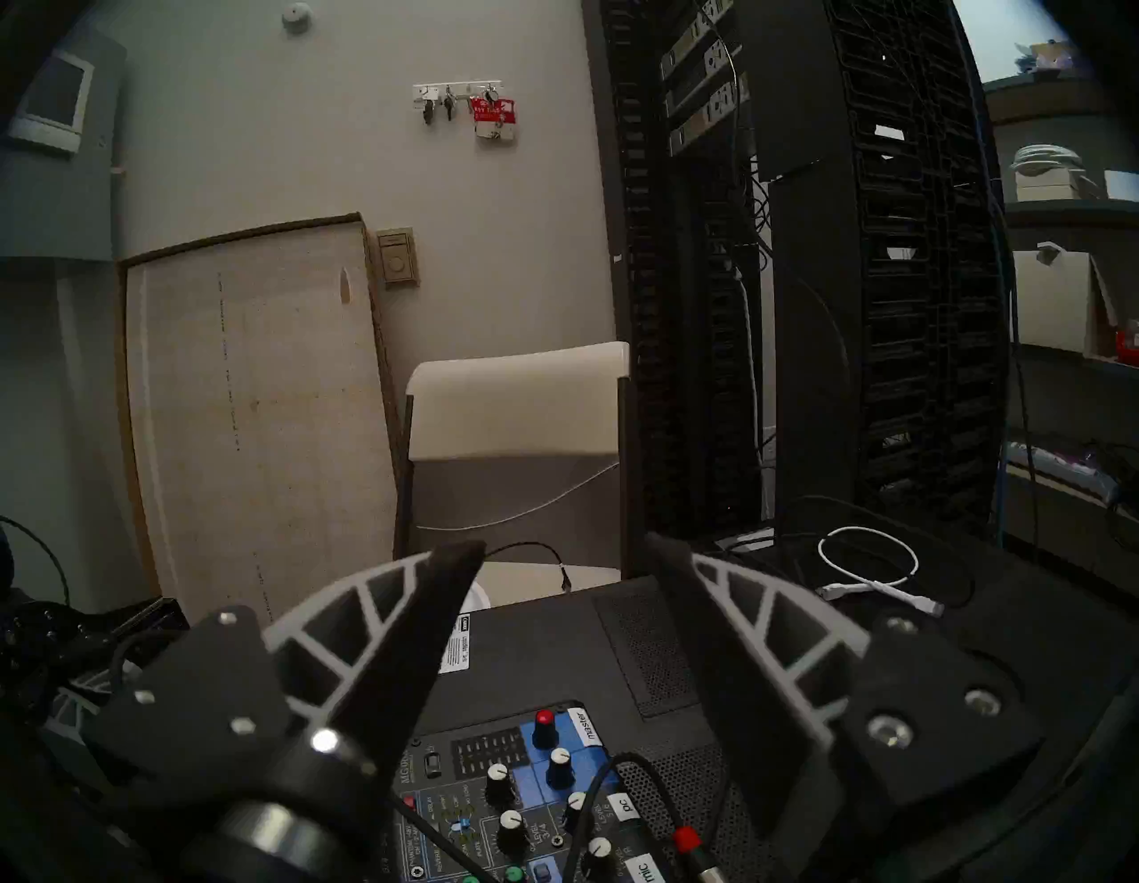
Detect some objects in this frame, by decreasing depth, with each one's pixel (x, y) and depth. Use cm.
1. black server rack: [685, 282]; 101.1 cm
2. beige wall switch: [396, 249]; 100.4 cm
3. red key tag: [495, 119]; 97.6 cm
4. wooden board: [259, 417]; 88.6 cm
5. black server rack: [874, 141]; 37.1 cm
6. white cable: [831, 591]; 34.1 cm
7. blue audio mixer: [502, 791]; 18.4 cm
8. black cable: [582, 834]; 16.0 cm

